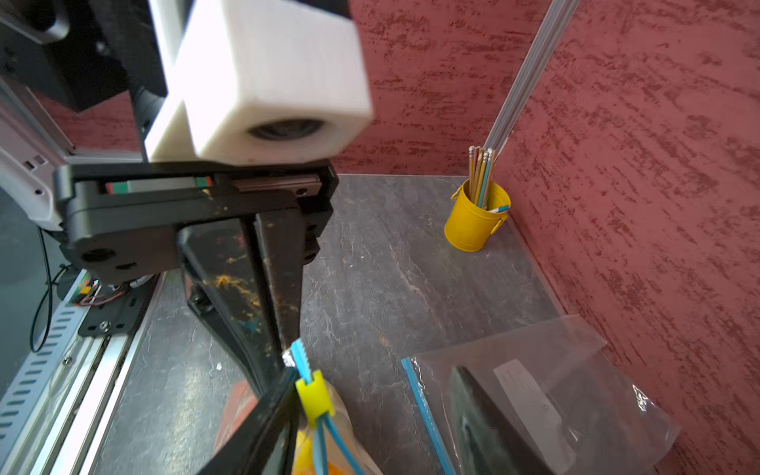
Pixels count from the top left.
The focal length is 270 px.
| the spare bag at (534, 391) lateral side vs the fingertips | right |
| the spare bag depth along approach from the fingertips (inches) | 8.3 |
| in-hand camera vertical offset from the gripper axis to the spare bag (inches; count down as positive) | +12.1 |
